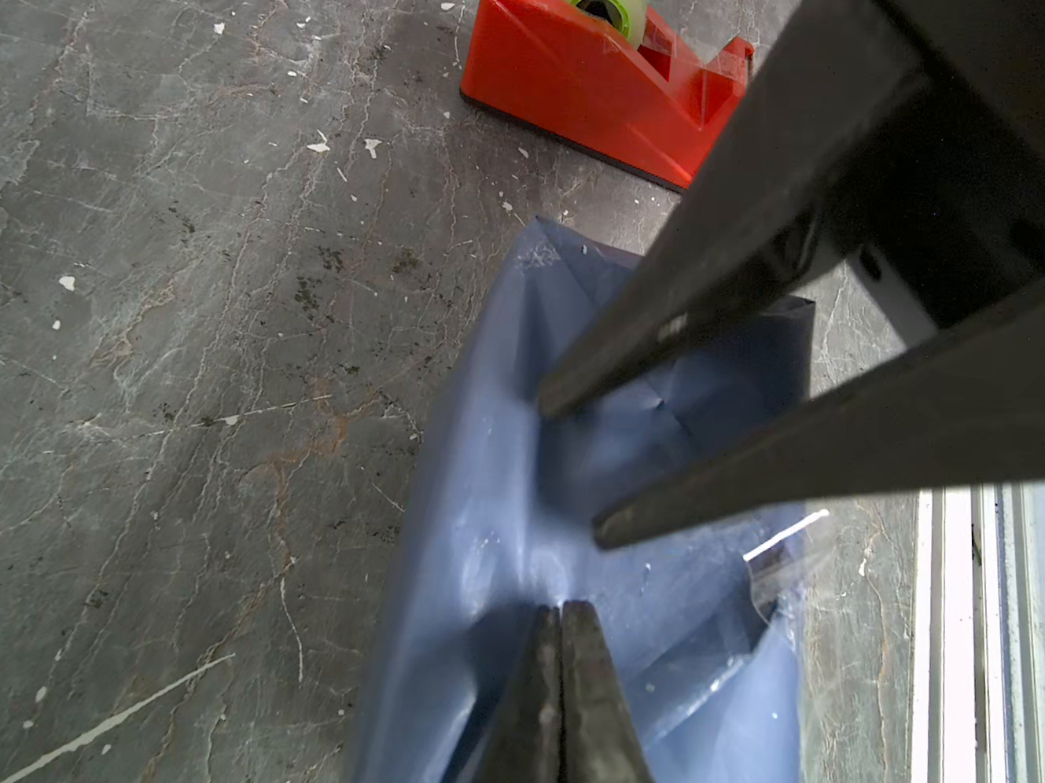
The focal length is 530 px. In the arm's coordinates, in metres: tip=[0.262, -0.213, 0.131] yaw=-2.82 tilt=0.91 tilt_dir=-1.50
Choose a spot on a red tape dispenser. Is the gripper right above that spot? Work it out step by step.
Red tape dispenser: at (592, 74)
Going straight down, the gripper lands at: (464, 614)
Error right in the image ~ 0.043 m
Error up in the image ~ 0.232 m
Image right, in the arm's axes = (cos(yaw), sin(yaw)) = (cos(-2.82), sin(-2.82)) = (-0.949, -0.316)
Image up, in the arm's axes = (-sin(yaw), cos(yaw)) = (0.316, -0.949)
Move = error right * image right + error up * image up = 0.043 * (-0.949, -0.316) + 0.232 * (0.316, -0.949) = (0.033, -0.234) m
Goal = tip + move = (0.262, -0.213) + (0.033, -0.234) = (0.295, -0.447) m
Distance to move = sqrt(0.033**2 + (-0.234)**2) = 0.236 m
Lined up (within 0.02 m)? 0.236 >= 0.02, so no
